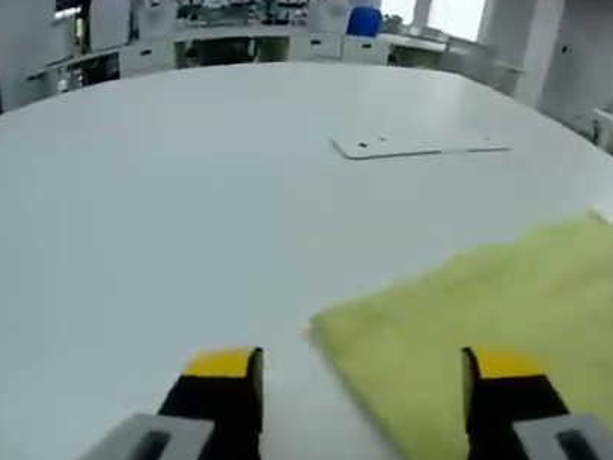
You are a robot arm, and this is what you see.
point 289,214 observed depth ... 25.8 cm
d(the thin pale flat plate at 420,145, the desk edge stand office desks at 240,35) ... 206.3 cm
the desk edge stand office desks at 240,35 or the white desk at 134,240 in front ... the white desk
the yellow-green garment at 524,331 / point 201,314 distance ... 20.1 cm
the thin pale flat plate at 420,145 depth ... 38.6 cm
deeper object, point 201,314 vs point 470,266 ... point 470,266
